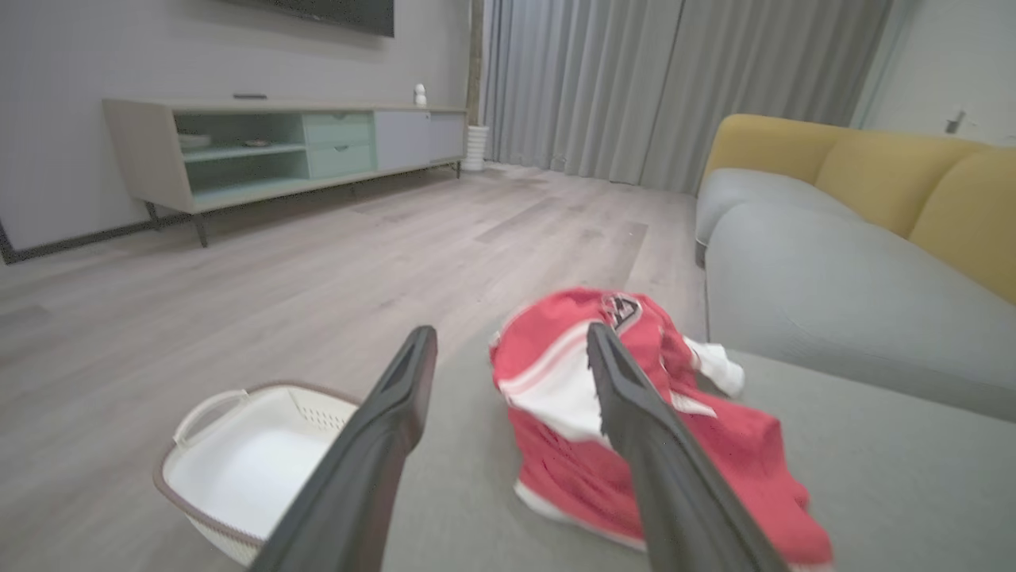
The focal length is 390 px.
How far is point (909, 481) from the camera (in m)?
0.277
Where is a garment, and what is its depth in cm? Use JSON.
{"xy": [573, 485], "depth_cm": 24.3}
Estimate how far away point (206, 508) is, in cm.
50.1
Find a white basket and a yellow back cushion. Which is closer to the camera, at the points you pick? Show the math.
White basket: pixel (234, 469), depth ~ 56.8 cm
Yellow back cushion: pixel (883, 168), depth ~ 154.5 cm
Comparison: 56.8 < 154.5
Closer to the camera: white basket
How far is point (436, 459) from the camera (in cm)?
28.9
